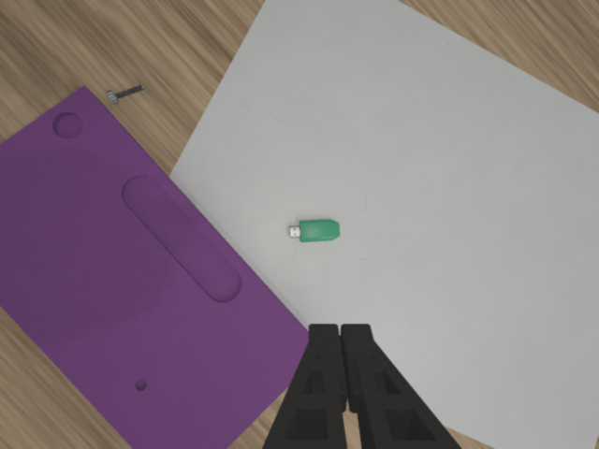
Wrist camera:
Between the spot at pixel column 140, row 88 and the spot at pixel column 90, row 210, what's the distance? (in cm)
8.8
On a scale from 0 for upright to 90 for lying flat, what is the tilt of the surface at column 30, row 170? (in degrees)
90
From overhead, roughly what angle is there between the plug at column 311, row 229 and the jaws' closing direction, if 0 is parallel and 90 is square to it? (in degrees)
4
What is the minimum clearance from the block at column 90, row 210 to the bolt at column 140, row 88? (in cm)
0.5
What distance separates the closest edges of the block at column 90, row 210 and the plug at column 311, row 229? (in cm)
3.3
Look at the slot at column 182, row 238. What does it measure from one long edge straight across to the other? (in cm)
2.2
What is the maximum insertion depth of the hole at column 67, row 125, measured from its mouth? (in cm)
0.5
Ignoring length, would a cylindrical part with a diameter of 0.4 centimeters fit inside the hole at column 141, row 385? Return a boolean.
True
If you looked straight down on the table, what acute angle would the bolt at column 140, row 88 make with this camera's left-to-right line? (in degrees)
25
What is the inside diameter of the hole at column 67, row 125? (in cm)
1.7
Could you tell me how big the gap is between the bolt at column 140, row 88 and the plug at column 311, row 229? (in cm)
13.3
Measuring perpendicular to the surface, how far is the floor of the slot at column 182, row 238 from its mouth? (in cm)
0.4
